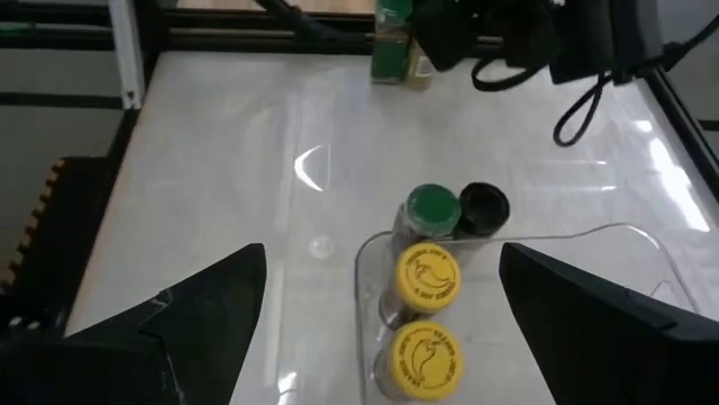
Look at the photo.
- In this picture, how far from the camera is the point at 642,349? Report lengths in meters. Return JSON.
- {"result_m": 0.064}
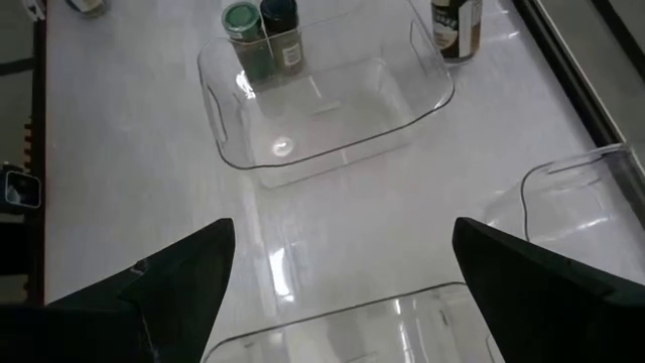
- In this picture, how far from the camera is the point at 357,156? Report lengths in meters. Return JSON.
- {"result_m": 0.436}
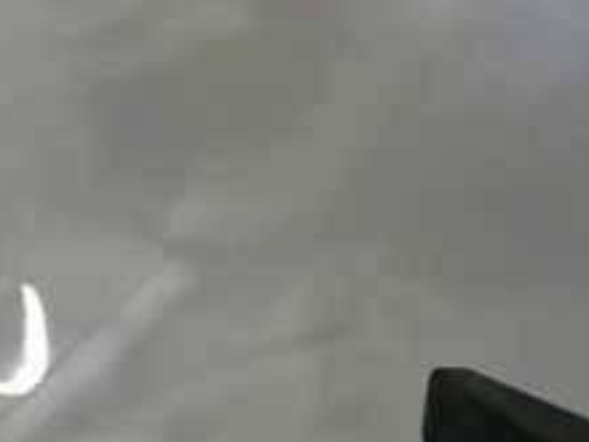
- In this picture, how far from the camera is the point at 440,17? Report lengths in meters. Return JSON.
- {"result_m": 0.134}
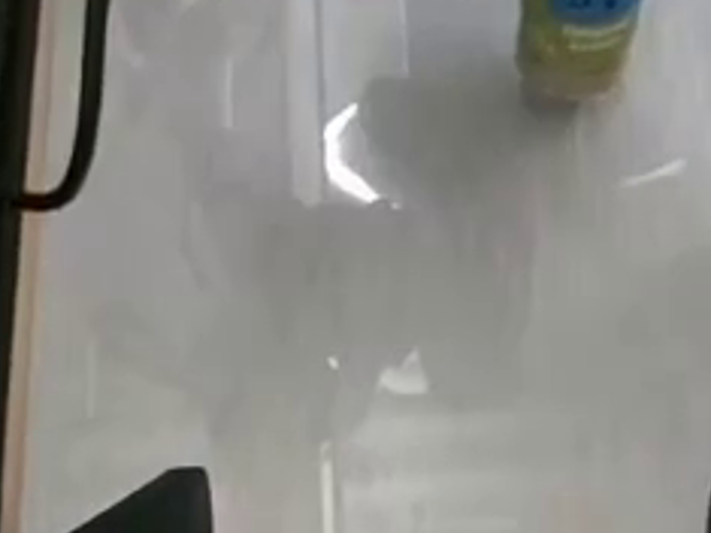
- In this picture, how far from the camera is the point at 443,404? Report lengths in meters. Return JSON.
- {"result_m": 0.347}
